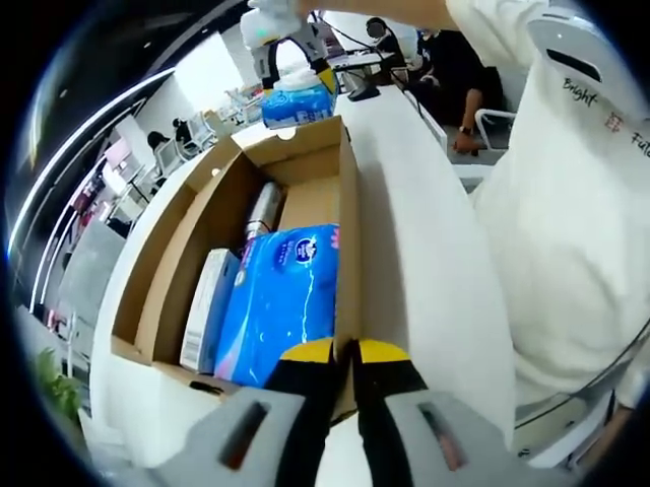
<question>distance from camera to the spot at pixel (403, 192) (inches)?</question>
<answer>10.0 in</answer>
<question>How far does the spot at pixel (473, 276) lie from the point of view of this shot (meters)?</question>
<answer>0.170 m</answer>
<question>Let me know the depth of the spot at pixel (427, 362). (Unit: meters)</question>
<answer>0.142 m</answer>
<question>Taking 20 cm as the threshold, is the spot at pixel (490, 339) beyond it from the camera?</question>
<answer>No</answer>
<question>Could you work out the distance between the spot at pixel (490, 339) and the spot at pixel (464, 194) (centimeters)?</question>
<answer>17.2 cm</answer>
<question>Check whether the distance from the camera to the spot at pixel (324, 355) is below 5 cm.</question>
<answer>No</answer>
